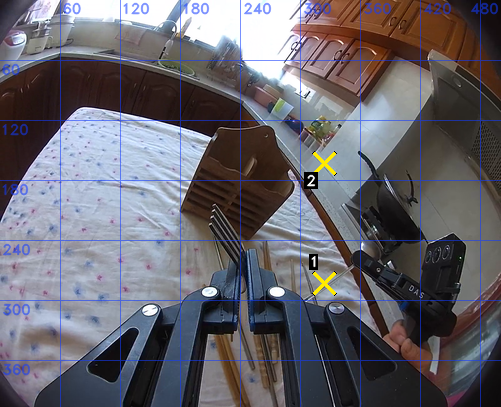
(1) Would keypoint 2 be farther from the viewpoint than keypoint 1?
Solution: Yes.
